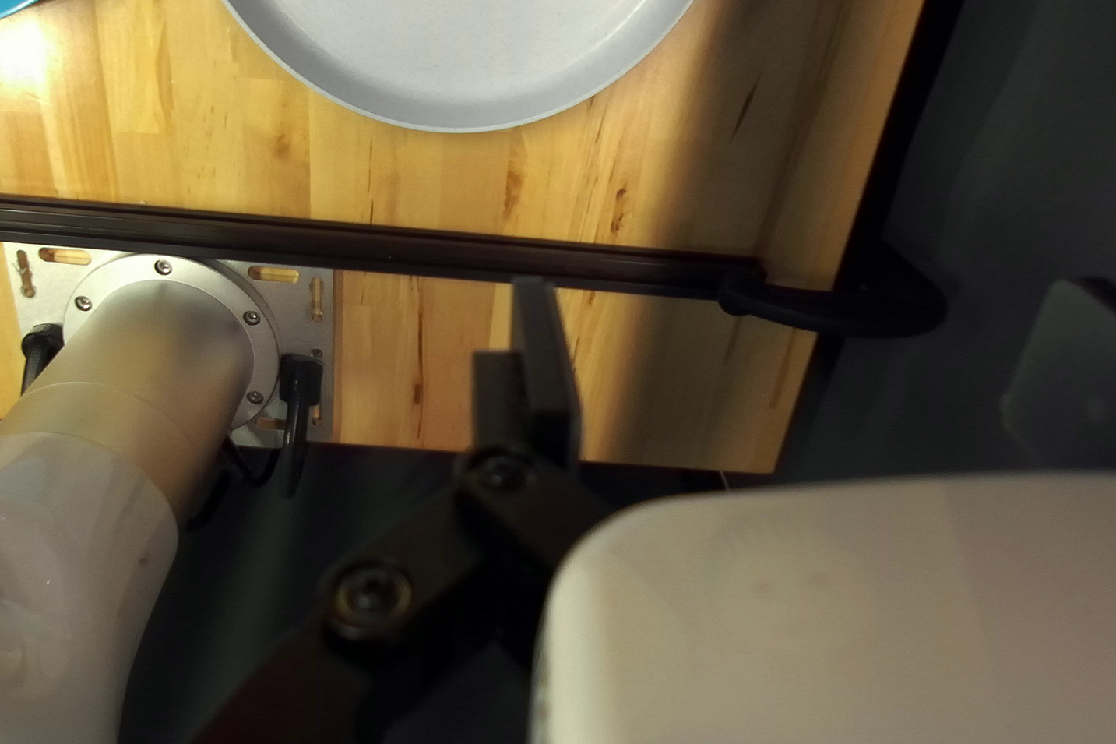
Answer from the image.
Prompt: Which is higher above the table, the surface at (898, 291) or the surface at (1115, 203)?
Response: surface at (1115, 203)

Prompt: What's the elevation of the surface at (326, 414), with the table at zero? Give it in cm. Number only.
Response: 0.0

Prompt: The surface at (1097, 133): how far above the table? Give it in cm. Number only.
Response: 5.3

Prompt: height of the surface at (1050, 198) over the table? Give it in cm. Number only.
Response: 4.4

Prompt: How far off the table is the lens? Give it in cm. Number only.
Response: 42.7

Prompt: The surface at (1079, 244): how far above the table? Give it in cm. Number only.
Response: 7.0

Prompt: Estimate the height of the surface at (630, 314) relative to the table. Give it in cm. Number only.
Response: 0.0

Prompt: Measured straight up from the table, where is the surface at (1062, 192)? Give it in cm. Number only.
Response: 5.0

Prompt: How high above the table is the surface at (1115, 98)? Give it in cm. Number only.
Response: 5.2

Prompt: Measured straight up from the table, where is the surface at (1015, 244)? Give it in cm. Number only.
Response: 3.9

